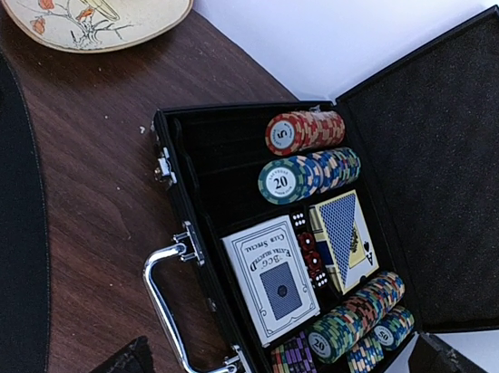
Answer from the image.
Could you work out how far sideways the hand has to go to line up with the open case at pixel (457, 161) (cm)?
16.8 right

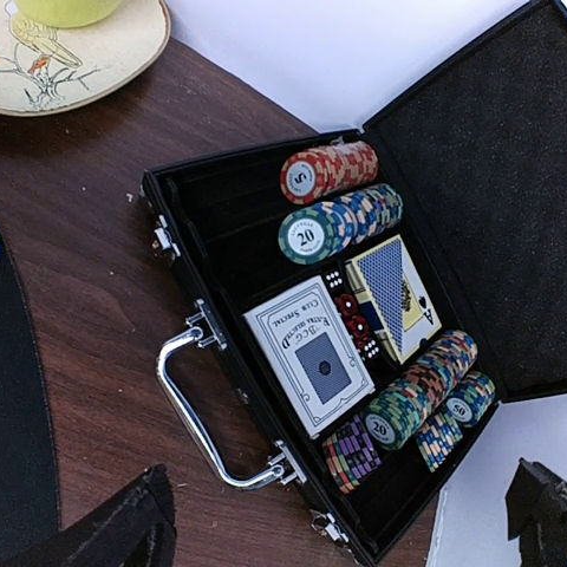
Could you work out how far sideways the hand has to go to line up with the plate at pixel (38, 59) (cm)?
22.0 left

